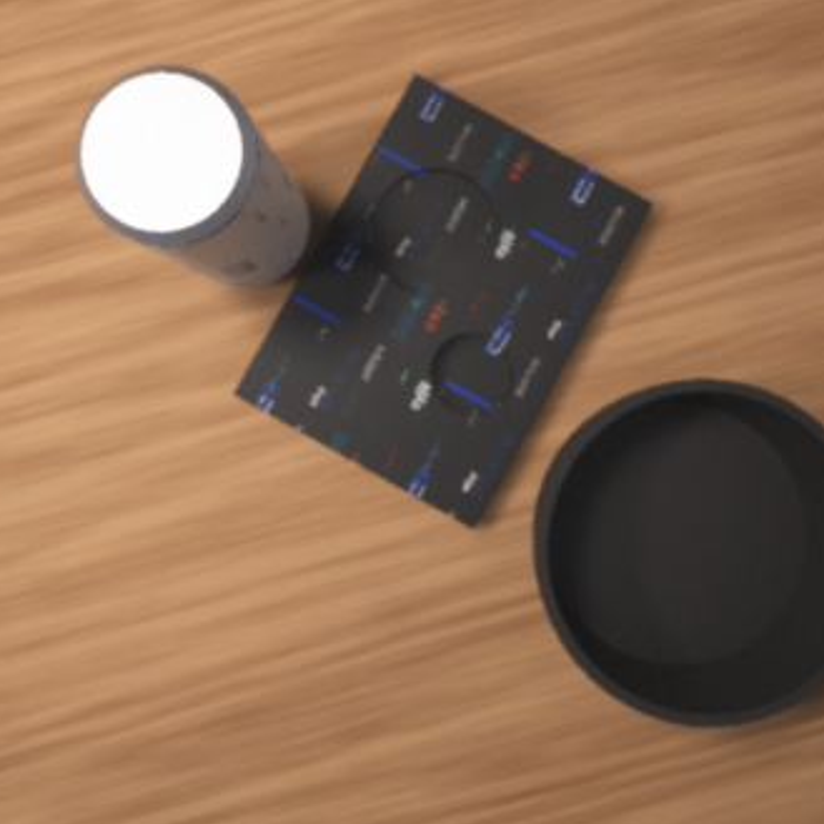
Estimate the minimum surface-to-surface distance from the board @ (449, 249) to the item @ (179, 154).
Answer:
0.5 centimeters
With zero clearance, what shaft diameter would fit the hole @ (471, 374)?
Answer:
3.4 centimeters
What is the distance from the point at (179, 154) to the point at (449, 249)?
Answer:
15.0 centimeters
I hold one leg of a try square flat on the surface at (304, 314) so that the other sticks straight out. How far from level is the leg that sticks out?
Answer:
90 deg
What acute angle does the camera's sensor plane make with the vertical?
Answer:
88 deg
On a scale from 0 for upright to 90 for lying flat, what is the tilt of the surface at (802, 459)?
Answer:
7 deg
